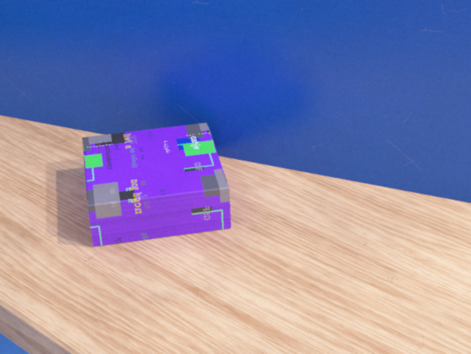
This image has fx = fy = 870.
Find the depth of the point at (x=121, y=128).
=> I'd estimate 67.1cm.
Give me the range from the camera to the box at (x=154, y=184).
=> About 55.6cm.
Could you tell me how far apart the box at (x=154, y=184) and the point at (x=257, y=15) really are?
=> Best guess: 13.1cm.
